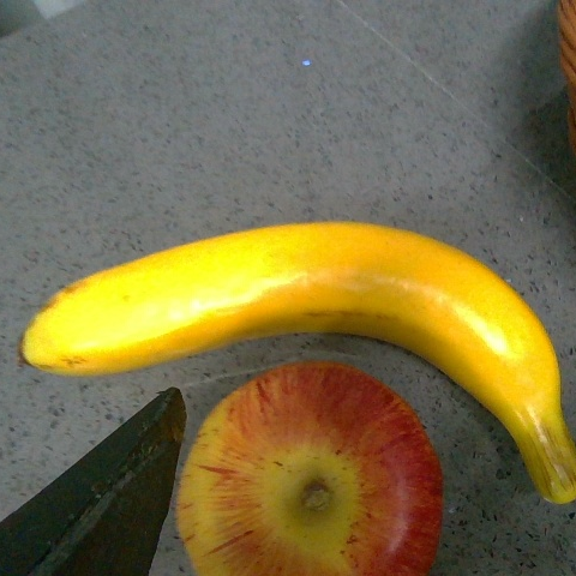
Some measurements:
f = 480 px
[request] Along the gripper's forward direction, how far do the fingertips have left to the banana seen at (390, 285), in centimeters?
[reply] 5.7
